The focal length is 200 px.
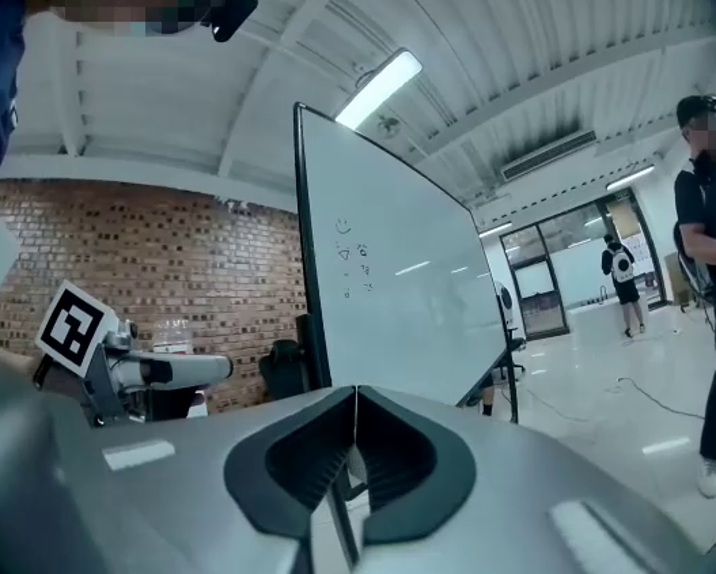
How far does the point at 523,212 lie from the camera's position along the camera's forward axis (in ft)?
10.51

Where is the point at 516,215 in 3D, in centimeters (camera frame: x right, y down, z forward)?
(314.6, -143.1, 331.2)

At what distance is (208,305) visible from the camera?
1.28 metres

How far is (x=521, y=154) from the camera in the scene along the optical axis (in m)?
1.86

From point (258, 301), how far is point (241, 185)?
110.0cm

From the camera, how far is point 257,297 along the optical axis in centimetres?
155.5

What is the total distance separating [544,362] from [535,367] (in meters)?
0.25

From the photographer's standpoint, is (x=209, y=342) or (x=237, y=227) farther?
(x=237, y=227)

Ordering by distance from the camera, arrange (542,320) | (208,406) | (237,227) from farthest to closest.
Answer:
(542,320) > (237,227) > (208,406)

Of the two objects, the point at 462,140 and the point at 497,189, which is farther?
the point at 497,189

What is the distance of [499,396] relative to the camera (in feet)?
5.69

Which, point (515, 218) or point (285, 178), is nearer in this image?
point (285, 178)

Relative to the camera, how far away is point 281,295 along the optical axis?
5.600 ft

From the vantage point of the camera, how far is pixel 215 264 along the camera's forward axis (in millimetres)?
1377

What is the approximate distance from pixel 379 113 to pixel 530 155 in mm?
1789

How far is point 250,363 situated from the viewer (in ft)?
4.49

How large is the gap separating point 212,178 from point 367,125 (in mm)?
1445

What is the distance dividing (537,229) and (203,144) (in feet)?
16.70

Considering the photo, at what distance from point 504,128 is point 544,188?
1829mm

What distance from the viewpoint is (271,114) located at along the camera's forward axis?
48.86 inches

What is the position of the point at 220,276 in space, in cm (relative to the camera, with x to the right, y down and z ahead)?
(-103.9, -7.9, 138.6)

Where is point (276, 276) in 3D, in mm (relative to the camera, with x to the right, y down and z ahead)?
(-711, -90, 1715)

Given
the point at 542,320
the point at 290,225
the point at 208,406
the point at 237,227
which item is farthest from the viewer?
the point at 542,320
